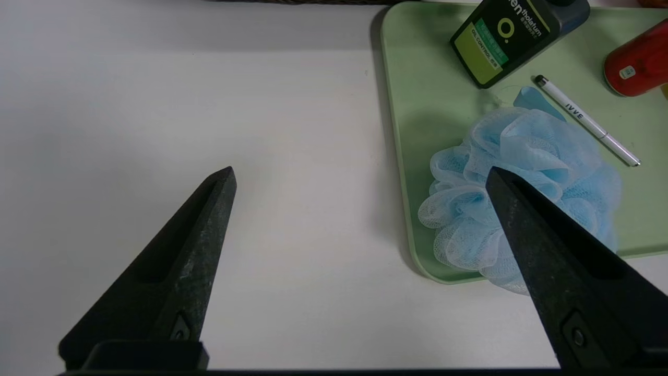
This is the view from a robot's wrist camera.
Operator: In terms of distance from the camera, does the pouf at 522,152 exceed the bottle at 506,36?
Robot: No.
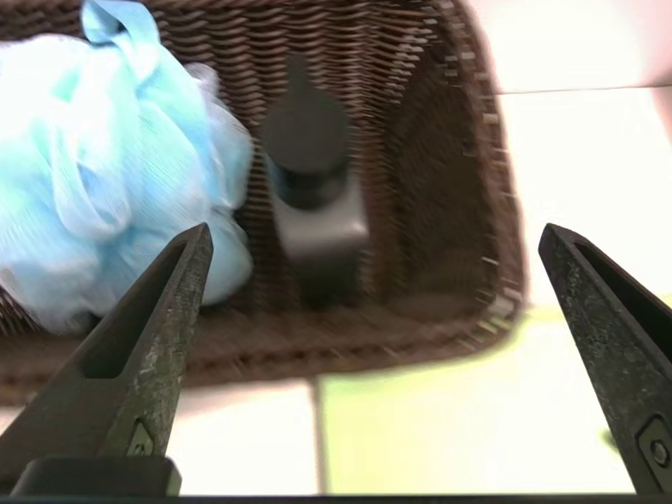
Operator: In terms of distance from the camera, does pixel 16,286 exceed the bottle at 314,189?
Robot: Yes.
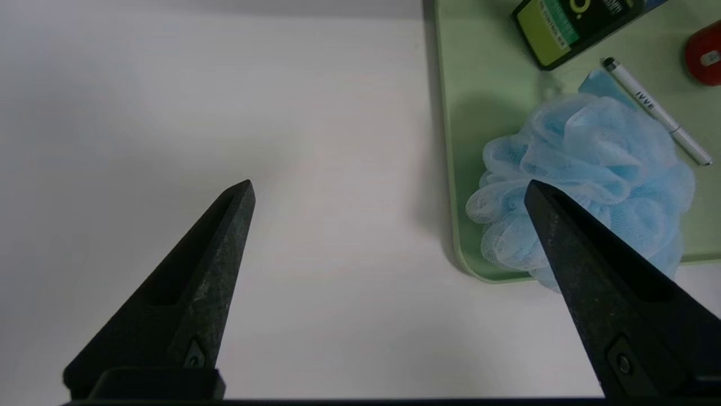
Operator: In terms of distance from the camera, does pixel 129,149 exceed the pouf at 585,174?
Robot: Yes.
